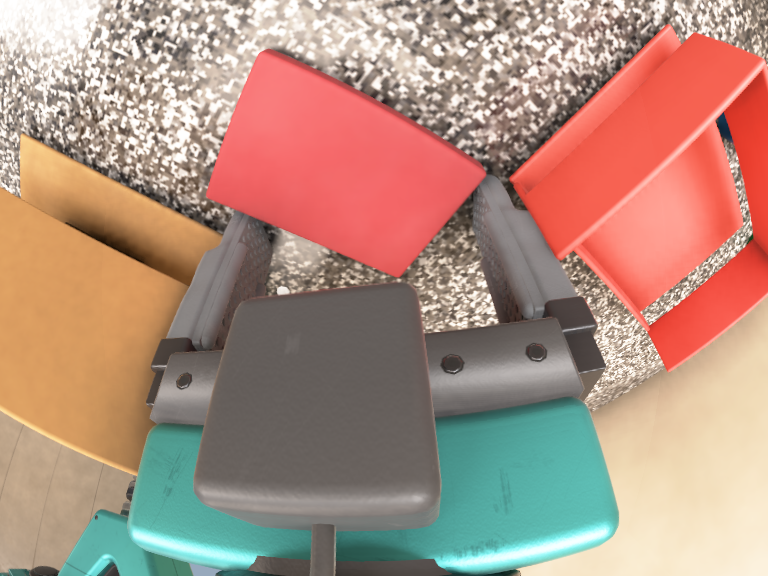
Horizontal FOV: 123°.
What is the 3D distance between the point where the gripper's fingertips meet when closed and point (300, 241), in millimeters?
34

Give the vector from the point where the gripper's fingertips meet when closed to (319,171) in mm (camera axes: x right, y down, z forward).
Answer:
(-16, -11, -27)

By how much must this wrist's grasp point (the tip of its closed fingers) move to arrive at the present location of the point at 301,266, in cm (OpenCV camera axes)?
(-3.3, 2.1, 2.0)

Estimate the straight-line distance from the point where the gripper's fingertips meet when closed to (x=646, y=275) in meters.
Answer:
0.17

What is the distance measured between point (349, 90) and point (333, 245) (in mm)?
66

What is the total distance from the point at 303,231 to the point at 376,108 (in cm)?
6.0

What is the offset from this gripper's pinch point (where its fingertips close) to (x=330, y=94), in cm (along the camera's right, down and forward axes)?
(-1.0, -3.2, -4.8)

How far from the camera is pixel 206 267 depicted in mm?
119

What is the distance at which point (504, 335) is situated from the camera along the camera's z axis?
0.07m

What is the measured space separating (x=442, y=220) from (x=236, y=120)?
0.09m

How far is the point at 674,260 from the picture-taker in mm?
165

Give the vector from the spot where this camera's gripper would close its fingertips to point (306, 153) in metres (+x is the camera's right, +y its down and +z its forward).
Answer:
(-0.020, -0.017, -0.033)

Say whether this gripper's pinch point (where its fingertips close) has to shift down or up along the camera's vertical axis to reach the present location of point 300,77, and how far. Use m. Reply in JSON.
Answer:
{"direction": "up", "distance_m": 0.037}

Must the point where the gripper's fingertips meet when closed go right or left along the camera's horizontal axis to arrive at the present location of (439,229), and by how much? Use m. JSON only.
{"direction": "right", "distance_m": 0.031}

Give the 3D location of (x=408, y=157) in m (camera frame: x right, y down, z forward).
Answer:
(0.009, -0.047, 0.125)

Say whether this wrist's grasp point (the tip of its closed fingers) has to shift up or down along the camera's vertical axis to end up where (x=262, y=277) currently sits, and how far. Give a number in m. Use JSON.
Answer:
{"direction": "down", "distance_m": 0.028}

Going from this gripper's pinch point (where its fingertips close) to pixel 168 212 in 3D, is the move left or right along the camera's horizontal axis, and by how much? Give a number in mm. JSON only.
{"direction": "left", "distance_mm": 90}

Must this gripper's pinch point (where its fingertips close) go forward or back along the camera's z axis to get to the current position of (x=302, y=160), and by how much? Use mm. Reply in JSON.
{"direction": "back", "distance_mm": 31}

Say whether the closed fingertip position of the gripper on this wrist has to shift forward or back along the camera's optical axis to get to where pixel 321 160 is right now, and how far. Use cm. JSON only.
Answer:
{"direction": "back", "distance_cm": 3.1}

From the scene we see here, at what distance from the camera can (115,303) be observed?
0.10 meters
